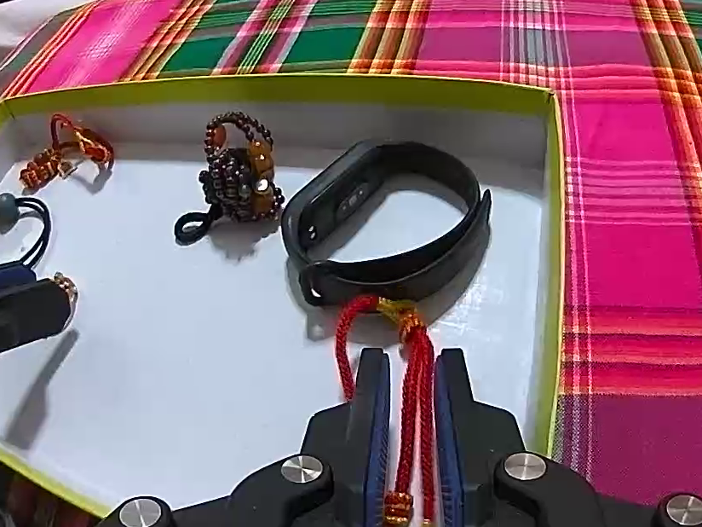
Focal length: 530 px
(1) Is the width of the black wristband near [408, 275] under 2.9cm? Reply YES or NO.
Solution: NO.
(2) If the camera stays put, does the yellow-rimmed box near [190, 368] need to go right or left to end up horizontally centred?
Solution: Right.
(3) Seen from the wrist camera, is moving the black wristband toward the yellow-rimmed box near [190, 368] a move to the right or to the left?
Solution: Left.
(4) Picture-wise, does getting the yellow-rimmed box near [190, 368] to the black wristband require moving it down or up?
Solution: Up.
